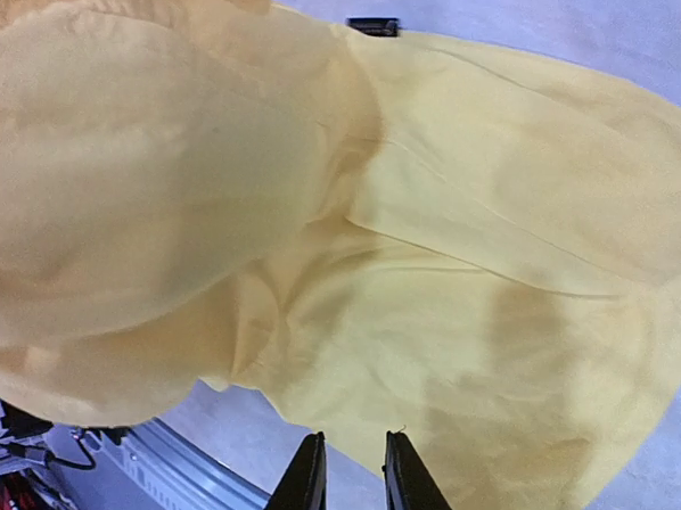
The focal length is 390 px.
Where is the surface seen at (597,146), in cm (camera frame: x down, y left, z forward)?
(-6.4, -15.1, 18.8)

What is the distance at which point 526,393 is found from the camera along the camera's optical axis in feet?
0.693

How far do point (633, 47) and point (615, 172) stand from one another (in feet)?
0.284

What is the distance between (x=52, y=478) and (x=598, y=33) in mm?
998

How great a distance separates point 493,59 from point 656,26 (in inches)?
4.73

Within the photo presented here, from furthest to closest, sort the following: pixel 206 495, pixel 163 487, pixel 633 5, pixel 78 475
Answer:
1. pixel 78 475
2. pixel 163 487
3. pixel 206 495
4. pixel 633 5

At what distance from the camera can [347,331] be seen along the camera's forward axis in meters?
0.261

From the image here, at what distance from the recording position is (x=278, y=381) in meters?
0.276

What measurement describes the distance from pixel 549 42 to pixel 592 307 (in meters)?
0.166

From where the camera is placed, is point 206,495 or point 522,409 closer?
point 522,409

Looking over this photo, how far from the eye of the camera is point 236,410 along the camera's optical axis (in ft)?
1.017

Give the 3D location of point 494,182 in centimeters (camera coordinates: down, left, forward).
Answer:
(-4.3, -9.2, 21.7)

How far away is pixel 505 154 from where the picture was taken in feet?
0.701

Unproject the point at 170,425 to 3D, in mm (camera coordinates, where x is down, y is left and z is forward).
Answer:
(177, 178, 353)

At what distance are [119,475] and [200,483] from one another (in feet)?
0.618

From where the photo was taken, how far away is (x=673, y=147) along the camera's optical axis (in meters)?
0.166

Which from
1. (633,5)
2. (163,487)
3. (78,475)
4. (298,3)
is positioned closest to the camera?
(633,5)

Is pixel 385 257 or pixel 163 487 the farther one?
pixel 163 487

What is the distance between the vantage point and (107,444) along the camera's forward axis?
0.419 meters

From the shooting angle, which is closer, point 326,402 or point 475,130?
point 475,130

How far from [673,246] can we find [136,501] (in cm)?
62.9

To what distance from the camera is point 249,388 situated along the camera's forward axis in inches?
11.83

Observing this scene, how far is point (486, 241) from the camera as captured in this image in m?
0.221
